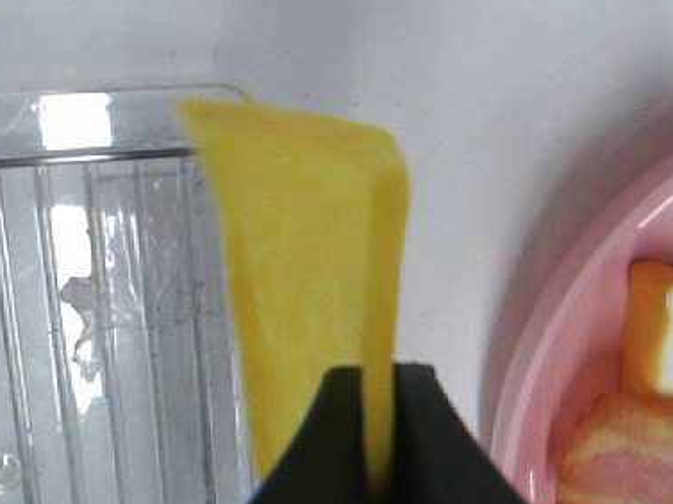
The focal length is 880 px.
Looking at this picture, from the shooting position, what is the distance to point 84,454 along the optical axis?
0.23 meters

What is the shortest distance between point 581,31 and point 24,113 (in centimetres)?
13.9

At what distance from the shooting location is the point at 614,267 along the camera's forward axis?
0.23m

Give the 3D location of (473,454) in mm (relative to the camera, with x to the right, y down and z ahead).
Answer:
(14, 21, 93)

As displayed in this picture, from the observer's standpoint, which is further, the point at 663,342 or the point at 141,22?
the point at 663,342

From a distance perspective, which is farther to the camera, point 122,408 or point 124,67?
point 122,408

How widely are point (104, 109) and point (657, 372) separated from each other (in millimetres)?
154

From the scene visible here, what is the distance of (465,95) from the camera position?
0.730 ft

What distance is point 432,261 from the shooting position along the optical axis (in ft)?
0.77

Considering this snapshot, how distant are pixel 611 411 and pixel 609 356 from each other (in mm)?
18

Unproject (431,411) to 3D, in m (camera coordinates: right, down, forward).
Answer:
(0.011, 0.018, 0.102)

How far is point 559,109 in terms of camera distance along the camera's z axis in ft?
0.75

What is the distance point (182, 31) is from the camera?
20.7 centimetres

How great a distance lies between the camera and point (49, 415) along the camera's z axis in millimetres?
227

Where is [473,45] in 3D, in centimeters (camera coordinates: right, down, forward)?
(3.5, -5.2, 21.9)

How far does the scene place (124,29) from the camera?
0.20m

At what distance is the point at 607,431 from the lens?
0.759 ft

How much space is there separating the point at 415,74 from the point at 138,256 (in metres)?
0.08
